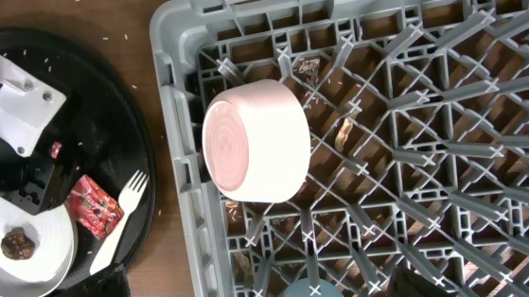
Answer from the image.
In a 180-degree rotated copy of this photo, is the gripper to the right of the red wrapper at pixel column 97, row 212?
no

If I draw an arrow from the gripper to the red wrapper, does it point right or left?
left

